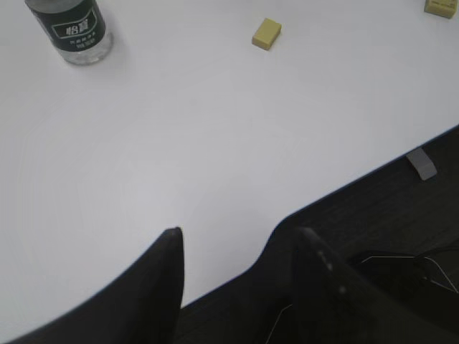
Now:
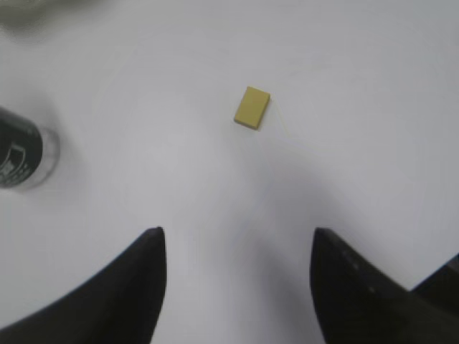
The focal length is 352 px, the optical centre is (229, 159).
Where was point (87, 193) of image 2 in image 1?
[129, 76]
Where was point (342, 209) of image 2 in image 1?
[328, 109]
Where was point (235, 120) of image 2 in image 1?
[253, 40]
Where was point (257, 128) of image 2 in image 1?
[268, 49]
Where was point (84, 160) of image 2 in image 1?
[130, 54]
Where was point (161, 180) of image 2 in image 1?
[189, 75]
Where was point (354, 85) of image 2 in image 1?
[344, 31]
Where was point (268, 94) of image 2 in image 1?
[280, 25]
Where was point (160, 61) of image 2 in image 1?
out of view
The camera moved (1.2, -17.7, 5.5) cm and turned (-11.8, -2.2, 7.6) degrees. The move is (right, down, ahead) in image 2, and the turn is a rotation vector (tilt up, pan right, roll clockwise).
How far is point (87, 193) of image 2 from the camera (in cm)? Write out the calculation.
In image 1: (129, 76)
Lens distortion: small
Without the rotation = (129, 76) rotated by (11.8, 2.2, -7.6) degrees = (121, 10)
Disparity in y = 10 - 193 = -183 px
Pixels from centre = 10 - 159 = -149 px
Depth = (focal length · move down - pixels from centre · move ahead) / disparity = (352 · (-17.7) - (-149) · 5.5) / (-183) = (-6230.4 - (-819.5)) / (-183) = -5410.9 / (-183) = 29.6 cm
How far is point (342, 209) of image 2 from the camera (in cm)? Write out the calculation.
In image 1: (328, 109)
Lens distortion: small
Without the rotation = (328, 109) rotated by (11.8, 2.2, -7.6) degrees = (336, 16)
Disparity in y = 16 - 209 = -193 px
Pixels from centre = 16 - 159 = -143 px
Depth = (focal length · move down - pixels from centre · move ahead) / disparity = (352 · (-17.7) - (-143) · 5.5) / (-193) = (-6230.4 - (-786.5)) / (-193) = -5443.9 / (-193) = 28.2 cm
